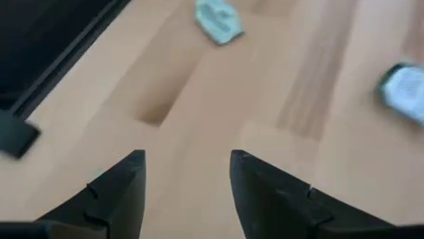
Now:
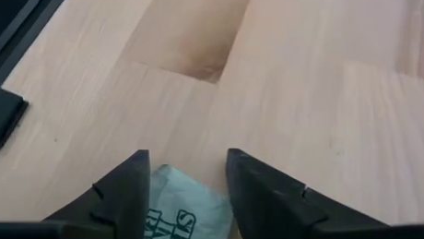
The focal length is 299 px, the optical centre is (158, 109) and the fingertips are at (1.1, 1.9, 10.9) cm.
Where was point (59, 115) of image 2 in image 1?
[59, 141]
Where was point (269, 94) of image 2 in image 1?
[189, 140]
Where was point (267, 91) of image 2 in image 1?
[188, 138]
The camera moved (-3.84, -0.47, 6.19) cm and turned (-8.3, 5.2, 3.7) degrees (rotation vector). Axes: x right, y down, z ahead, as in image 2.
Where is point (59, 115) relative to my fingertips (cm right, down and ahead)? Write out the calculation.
In image 1: (59, 141)
Lens distortion: small
Corrected for the turn = (59, 141) rotated by (8.3, -5.2, -3.7) degrees = (30, 105)
Shift in x = 30 − 59 = -29 px
Pixels from centre = 30 − 158 = -128 px
Depth = (focal length × move right − pixels from centre × move ahead) ÷ shift = (299 × (-3.84) − (-128) × 6.19) ÷ (-29) = (-1148.16 − (-792.32)) ÷ (-29) = -355.84 ÷ (-29) = 12.3 cm
Right of the camera = (x − centre x) × depth ÷ focal length = (59 − 158) × 12.3 ÷ 299 = -4.1 cm
Down from the camera = (y − centre y) × depth ÷ focal length = (115 − 109) × 12.3 ÷ 299 = 0.2 cm
From the fingertips = (right, down, depth) − fingertips = (-4.1, 0.2, 12.3) − (1.1, 1.9, 10.9) = (-5.2, -1.7, 1.4) cm
Between the fingers? no
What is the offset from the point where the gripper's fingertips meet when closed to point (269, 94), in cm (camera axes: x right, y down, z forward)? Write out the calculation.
In image 1: (189, 140)
Lens distortion: small
Corrected for the turn = (189, 140) rotated by (8.3, -5.2, -3.7) degrees = (162, 95)
Shift in x = 162 − 269 = -107 px
Pixels from centre = 162 − 158 = 4 px
Depth = (focal length × move right − pixels from centre × move ahead) ÷ shift = (299 × (-3.84) − 4 × 6.19) ÷ (-107) = (-1148.16 − 24.76) ÷ (-107) = -1172.92 ÷ (-107) = 11.0 cm
Right of the camera = (x − centre x) × depth ÷ focal length = (269 − 158) × 11.0 ÷ 299 = 4.1 cm
Down from the camera = (y − centre y) × depth ÷ focal length = (94 − 109) × 11.0 ÷ 299 = -0.6 cm
From the fingertips = (right, down, depth) − fingertips = (4.1, -0.6, 11.0) − (1.1, 1.9, 10.9) = (3.0, -2.5, 0.1) cm
Between the fingers? no
